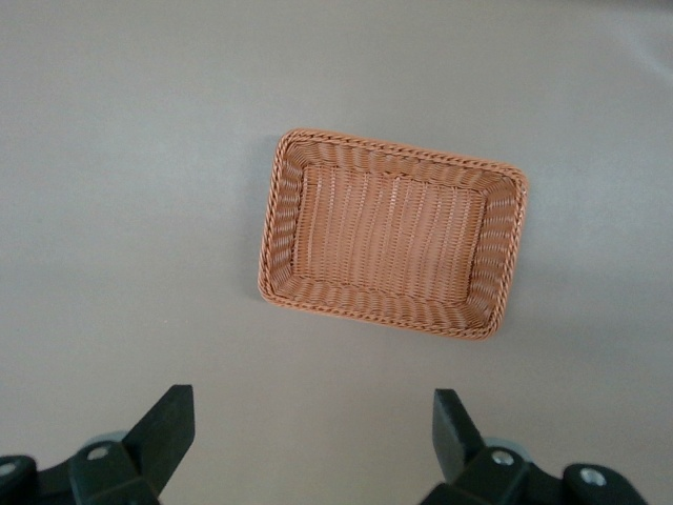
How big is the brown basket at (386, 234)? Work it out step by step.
True span ≈ 34.3 cm
Opposite edges: (267, 211), (515, 256)
Apparent span = √((515 − 267)² + (256 − 211)²) = 252 px
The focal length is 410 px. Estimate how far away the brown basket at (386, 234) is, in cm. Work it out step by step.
Distance from the camera = focal length × true span ÷ apparent span = 410 × 34.3 ÷ 252 = 55.8 cm
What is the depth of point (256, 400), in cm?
64.9
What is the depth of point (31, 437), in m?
0.664
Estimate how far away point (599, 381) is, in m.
0.633
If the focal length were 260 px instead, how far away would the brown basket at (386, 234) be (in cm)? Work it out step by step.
Distance from the camera = focal length × true span ÷ apparent span = 260 × 34.3 ÷ 252 = 35.4 cm
